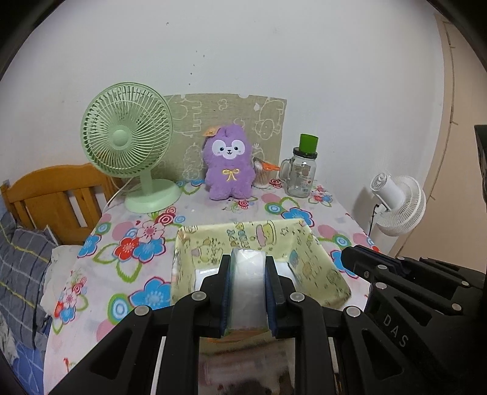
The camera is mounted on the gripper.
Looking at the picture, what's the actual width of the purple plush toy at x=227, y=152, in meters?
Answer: I'd put it at 0.123 meters.
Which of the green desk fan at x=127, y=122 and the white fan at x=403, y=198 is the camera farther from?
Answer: The white fan lies farther out.
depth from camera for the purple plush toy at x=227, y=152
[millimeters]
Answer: Maybe 484 millimeters.
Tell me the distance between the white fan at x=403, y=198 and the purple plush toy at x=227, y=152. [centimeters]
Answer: Around 72.3 centimeters.
